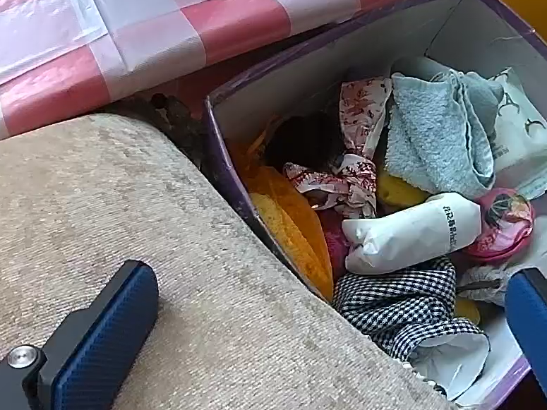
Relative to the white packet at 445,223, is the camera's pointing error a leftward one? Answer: yes
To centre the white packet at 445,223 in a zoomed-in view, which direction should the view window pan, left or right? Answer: right
